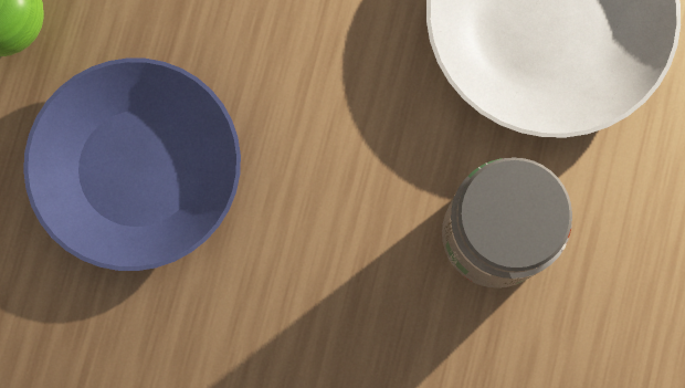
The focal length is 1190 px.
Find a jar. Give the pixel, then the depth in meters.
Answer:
(507, 222), 0.734 meters

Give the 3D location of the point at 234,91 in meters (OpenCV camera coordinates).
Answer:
(-0.077, -0.074, 0.863)

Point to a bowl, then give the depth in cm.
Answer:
(554, 29), 86.2 cm

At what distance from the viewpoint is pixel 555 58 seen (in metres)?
0.859

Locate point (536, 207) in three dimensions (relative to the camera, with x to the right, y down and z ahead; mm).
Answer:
(120, 8, 735)

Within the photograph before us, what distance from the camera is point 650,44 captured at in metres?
0.844

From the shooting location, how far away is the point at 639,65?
0.843 meters

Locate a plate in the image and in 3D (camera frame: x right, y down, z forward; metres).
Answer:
[132,164], at (-0.149, -0.021, 0.852)

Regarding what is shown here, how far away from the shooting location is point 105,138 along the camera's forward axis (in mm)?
855

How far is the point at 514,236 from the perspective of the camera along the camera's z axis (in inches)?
28.83

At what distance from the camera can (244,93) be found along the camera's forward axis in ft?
2.830

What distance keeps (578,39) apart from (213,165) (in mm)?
278

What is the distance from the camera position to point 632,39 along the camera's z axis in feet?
2.800

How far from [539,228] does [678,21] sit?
20.7 centimetres

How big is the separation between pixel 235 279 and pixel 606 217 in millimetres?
266

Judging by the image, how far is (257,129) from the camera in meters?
0.858

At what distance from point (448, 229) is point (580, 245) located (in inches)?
4.57
